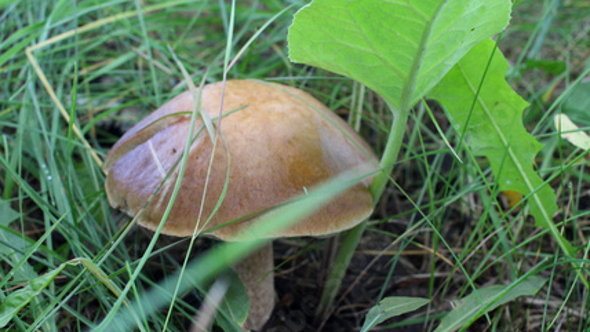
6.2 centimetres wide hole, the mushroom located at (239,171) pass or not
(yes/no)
no
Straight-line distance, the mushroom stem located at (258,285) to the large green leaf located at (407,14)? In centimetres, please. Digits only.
13.2
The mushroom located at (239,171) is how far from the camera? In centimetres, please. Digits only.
22.4
